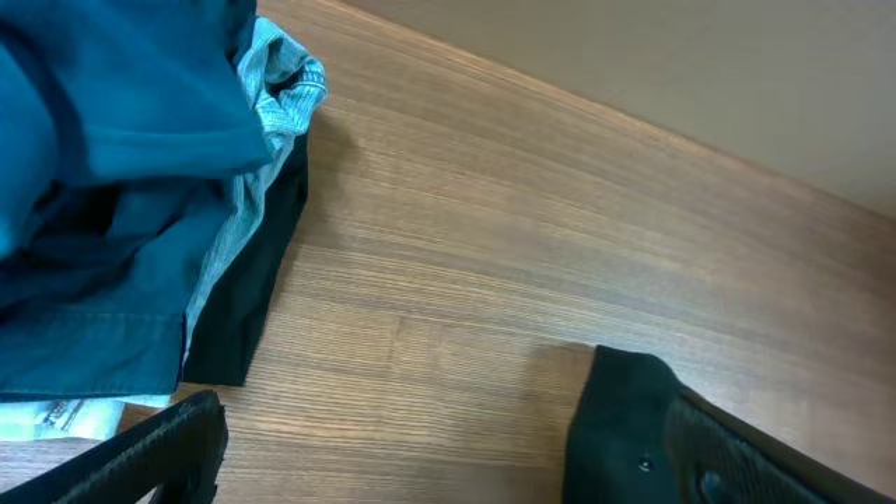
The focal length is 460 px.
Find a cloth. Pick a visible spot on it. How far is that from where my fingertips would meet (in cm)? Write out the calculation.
Where the fingertips would meet: pixel (444, 413), depth ≈ 9.5 cm
Cloth: pixel (282, 74), depth ≈ 29.1 cm
Ahead = object depth − fingertip depth = 29.1 − 9.5 = 19.6 cm
Right of the fingertips ≈ -10.6 cm
Down from the fingertips ≈ -14.9 cm
Straight-line distance = √(ahead² + right² + down²) = √(19.6² + (-10.6)² + (-14.9)²) = 26.8 cm
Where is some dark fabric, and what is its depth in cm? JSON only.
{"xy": [228, 329], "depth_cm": 29.4}
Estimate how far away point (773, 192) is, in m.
0.584
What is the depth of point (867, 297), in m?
0.595
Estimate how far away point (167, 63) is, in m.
0.207
